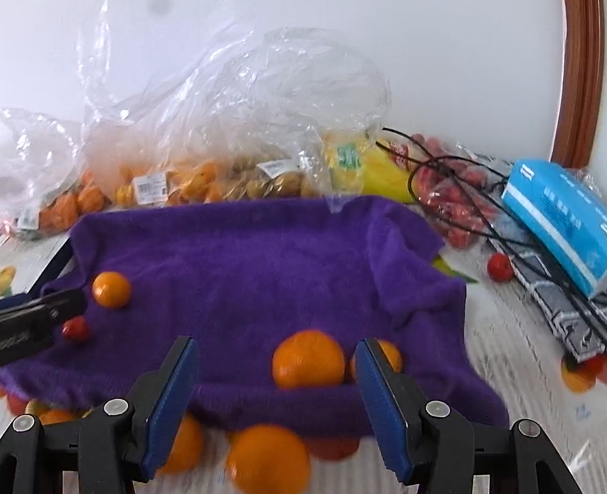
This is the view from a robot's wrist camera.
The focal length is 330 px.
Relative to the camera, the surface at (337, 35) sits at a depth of 37.6 centimeters.
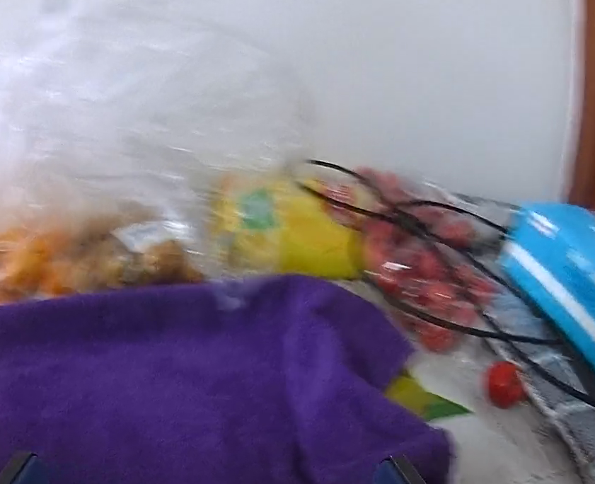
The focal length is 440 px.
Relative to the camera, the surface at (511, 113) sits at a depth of 44.0 centimeters.
